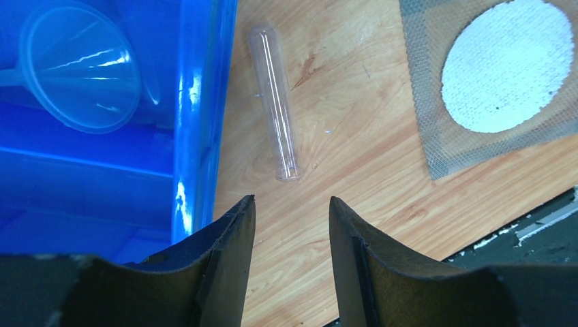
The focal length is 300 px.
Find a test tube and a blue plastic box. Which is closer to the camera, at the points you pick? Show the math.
Test tube: pixel (264, 41), depth: about 18.2 cm
Blue plastic box: pixel (107, 194), depth: about 21.6 cm
Depths: 18.2 < 21.6
Closer: test tube
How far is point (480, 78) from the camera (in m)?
0.194
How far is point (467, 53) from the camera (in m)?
0.188
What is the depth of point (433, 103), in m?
0.202
